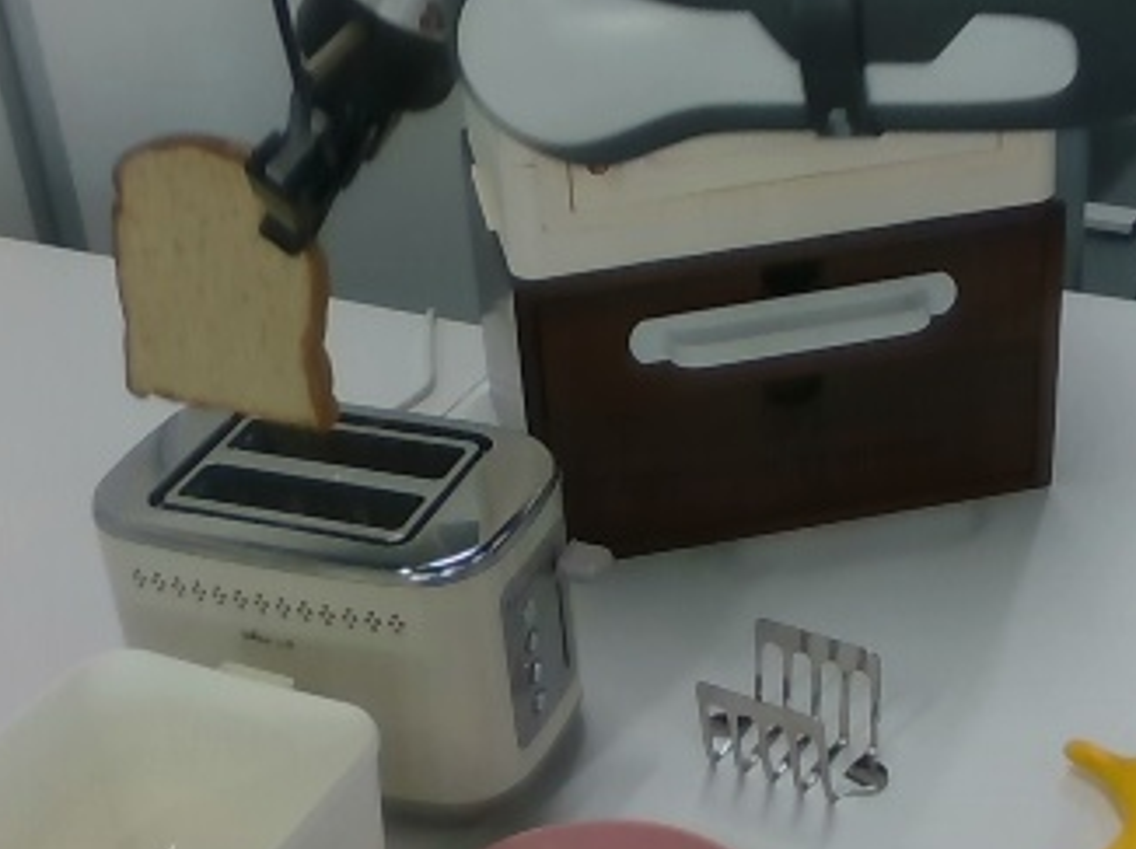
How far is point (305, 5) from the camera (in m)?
0.894
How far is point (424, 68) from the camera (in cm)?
88.4
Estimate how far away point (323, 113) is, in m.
0.911
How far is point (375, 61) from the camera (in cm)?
87.8
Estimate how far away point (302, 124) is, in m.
0.913
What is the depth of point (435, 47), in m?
0.874
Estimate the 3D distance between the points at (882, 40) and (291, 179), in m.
0.321
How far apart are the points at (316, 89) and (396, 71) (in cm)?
4.1
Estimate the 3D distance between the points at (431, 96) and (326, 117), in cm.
4.6
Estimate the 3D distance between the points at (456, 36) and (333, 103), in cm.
18.1
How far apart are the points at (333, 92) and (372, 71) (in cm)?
2.4
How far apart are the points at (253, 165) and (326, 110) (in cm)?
4.0
